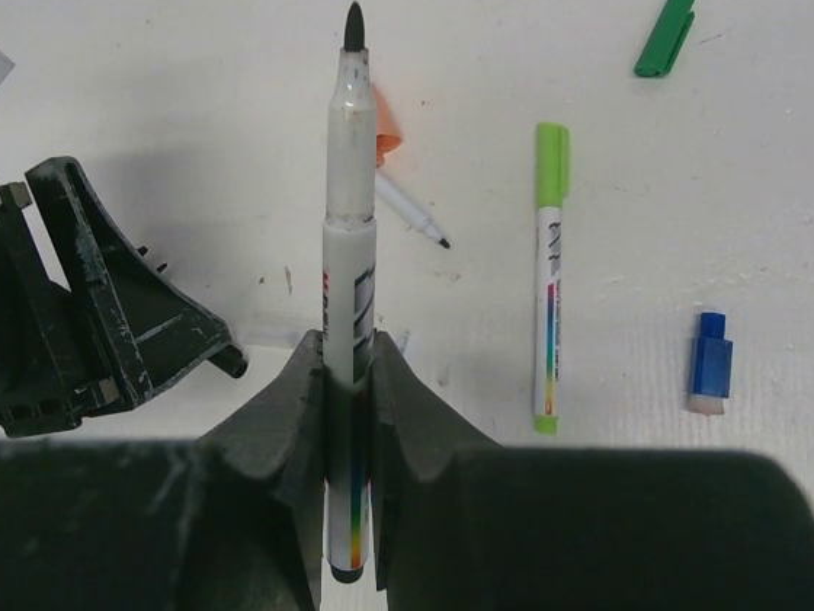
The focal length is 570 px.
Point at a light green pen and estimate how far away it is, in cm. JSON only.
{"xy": [550, 274], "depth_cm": 24.9}
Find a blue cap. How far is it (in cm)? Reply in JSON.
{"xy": [710, 361], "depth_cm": 21.8}
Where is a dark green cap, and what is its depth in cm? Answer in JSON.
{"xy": [665, 53], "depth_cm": 25.1}
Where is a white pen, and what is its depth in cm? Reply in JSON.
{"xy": [351, 216], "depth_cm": 9.8}
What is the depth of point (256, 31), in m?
0.347
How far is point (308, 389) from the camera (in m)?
0.101
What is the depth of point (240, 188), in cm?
32.7
